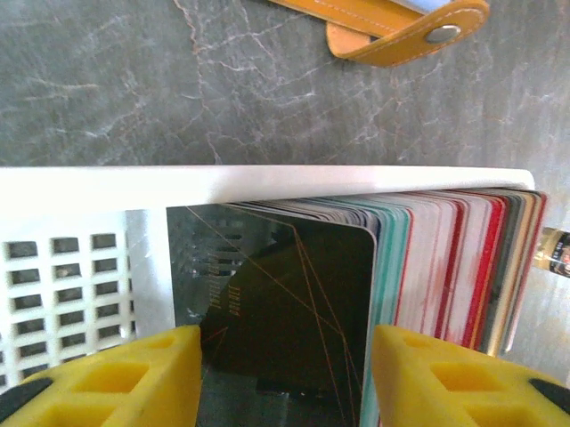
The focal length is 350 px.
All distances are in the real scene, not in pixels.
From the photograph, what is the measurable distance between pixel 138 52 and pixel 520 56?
222 mm

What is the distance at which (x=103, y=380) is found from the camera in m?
0.070

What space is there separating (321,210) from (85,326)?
3.12 inches

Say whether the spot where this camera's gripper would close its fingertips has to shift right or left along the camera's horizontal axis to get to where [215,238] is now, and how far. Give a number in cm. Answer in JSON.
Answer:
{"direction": "left", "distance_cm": 1.7}

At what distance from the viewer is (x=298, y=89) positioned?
12.8 cm

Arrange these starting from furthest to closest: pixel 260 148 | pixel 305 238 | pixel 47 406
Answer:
pixel 260 148 → pixel 305 238 → pixel 47 406

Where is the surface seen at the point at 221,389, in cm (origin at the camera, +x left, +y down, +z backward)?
(1.7, 4.6, -9.0)

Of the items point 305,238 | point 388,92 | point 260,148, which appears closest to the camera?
point 305,238

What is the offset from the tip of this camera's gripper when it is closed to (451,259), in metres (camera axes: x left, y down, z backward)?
(-0.055, -0.018, -0.025)

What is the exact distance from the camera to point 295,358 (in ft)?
0.269

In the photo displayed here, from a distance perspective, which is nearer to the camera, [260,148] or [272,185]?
[272,185]

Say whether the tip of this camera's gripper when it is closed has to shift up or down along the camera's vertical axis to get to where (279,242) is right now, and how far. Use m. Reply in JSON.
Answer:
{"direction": "up", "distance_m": 0.028}

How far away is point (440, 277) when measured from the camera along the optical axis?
0.117m

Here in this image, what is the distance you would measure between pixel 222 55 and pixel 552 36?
236mm

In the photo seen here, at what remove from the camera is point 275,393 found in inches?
3.37

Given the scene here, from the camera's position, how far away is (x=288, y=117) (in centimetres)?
12.9

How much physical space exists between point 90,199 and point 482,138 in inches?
8.50

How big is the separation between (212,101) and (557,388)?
110 millimetres

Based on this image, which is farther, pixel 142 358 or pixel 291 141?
pixel 291 141

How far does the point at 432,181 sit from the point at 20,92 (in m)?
0.122

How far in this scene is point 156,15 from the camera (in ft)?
0.315

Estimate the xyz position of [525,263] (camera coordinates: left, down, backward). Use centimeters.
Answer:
(-11.1, 2.5, -16.1)

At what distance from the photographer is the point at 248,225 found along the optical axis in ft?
0.251

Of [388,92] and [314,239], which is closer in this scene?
[314,239]

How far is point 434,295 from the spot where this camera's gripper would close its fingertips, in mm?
55

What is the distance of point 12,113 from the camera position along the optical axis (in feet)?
0.276

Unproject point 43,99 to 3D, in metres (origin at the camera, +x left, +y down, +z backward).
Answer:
(0.062, -0.028, -0.087)
